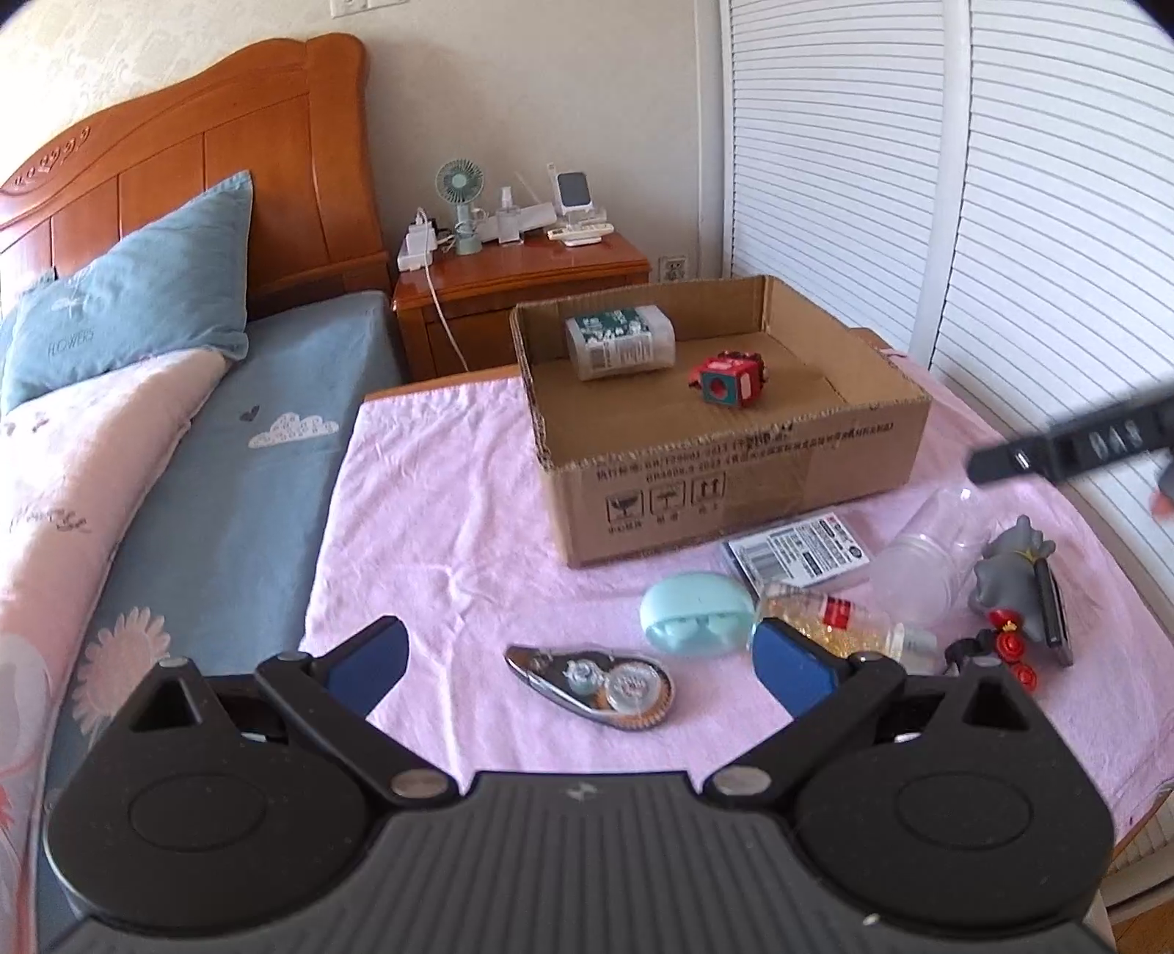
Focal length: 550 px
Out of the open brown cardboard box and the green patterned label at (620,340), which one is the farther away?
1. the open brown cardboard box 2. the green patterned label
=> 2
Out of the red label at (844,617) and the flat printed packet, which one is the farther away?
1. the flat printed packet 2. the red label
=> 1
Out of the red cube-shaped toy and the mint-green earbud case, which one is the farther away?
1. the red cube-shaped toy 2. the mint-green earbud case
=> 1
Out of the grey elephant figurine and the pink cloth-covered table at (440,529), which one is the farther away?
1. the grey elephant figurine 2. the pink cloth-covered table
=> 2
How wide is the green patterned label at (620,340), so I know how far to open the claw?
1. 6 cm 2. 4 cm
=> 1
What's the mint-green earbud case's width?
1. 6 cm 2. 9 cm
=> 1
